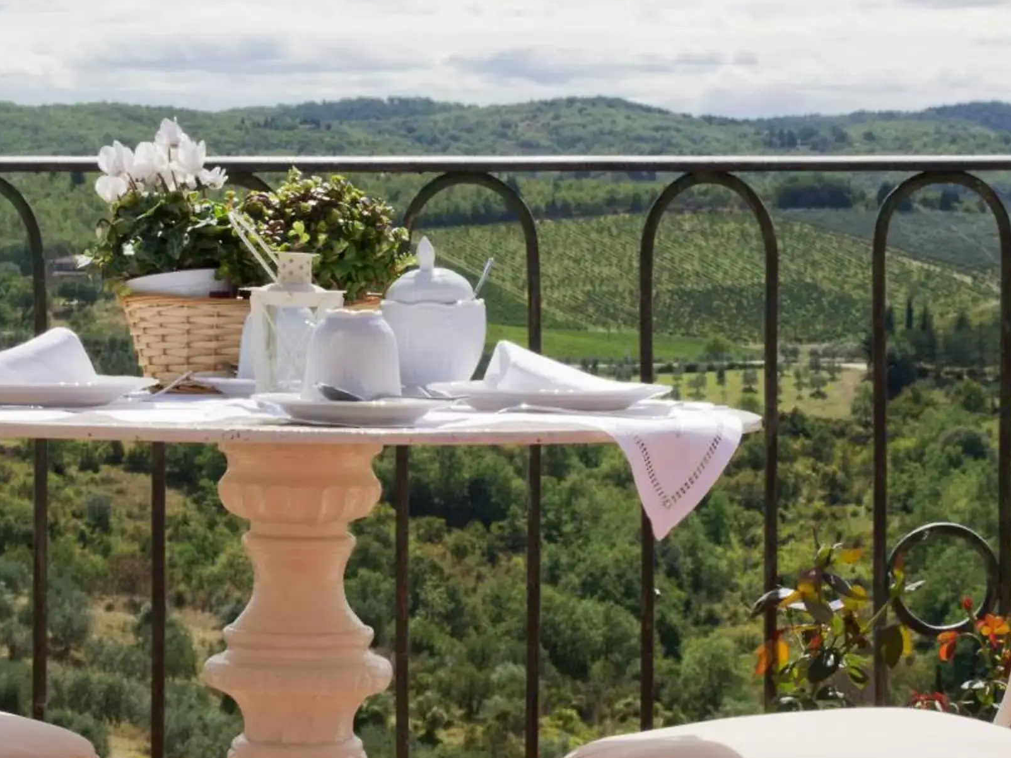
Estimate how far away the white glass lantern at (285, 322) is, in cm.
236.7
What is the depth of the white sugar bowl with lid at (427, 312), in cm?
241.4
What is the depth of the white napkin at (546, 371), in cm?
224.4
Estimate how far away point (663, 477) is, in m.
2.023
